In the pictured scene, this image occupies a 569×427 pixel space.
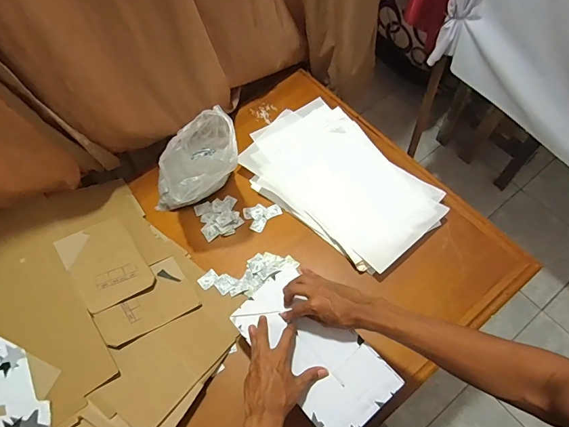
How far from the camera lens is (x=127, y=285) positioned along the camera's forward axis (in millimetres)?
731

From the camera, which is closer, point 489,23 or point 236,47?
point 236,47

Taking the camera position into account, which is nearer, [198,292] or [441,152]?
[198,292]

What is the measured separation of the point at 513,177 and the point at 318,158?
1.15m

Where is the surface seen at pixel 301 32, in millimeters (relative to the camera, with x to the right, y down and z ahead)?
(40, -440, 985)

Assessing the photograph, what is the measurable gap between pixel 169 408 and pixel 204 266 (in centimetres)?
29.0

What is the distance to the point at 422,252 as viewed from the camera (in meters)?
0.80

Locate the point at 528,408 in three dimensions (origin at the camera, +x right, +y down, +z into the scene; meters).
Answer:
(0.272, 0.218, 0.399)

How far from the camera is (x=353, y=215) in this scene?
846 mm

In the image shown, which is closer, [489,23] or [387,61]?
[489,23]

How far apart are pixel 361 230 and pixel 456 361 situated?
39.9 cm

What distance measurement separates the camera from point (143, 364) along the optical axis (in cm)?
66.4

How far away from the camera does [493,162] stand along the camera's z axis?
1687mm

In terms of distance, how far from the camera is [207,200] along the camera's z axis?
0.89m

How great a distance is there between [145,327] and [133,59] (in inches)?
19.25

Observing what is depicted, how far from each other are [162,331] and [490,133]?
1527 mm

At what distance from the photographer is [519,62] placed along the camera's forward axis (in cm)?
97.4

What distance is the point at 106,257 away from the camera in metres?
0.76

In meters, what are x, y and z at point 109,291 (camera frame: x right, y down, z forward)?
(-0.339, 0.154, 0.716)

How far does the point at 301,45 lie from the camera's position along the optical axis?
101.3 cm

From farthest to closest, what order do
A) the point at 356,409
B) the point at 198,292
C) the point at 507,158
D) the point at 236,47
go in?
the point at 507,158 > the point at 236,47 > the point at 198,292 > the point at 356,409

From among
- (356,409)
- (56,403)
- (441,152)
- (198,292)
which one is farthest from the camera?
(441,152)

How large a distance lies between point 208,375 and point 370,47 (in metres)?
0.88
